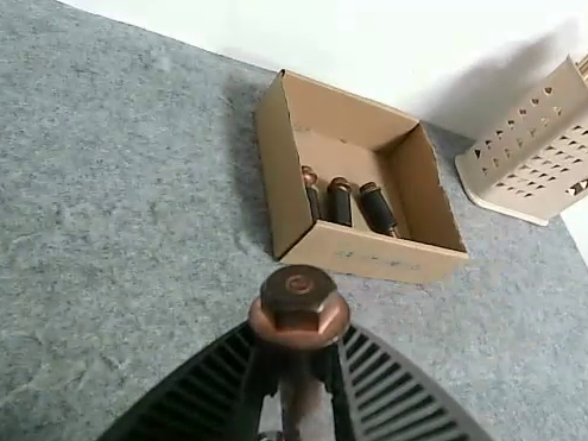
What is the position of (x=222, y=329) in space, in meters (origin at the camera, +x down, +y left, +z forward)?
(0.067, 0.043, 0.327)

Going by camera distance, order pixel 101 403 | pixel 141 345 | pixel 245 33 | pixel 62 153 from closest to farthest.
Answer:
pixel 101 403 → pixel 141 345 → pixel 62 153 → pixel 245 33

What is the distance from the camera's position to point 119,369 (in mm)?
284

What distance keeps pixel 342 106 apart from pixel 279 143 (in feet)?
0.29

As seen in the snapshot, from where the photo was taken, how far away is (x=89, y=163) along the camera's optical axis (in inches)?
13.71

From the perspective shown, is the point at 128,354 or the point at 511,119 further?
the point at 511,119

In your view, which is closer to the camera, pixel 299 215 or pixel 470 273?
pixel 299 215

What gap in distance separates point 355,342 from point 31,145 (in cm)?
28.7

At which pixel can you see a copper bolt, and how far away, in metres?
(297,302), 0.115 metres

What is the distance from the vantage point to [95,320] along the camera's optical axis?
292 mm

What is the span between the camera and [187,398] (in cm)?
9.8

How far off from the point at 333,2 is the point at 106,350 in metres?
0.34

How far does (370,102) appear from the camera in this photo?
472 millimetres

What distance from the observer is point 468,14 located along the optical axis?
1.640 feet

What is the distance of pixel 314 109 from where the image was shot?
1.525ft

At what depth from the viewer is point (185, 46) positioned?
0.46 m

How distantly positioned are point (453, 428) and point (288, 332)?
4.1cm

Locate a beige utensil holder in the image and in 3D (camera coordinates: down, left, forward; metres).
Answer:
(562,138), at (-0.077, -0.253, 0.500)

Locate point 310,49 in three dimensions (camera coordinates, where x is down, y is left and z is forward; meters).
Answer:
(-0.157, -0.016, 0.499)
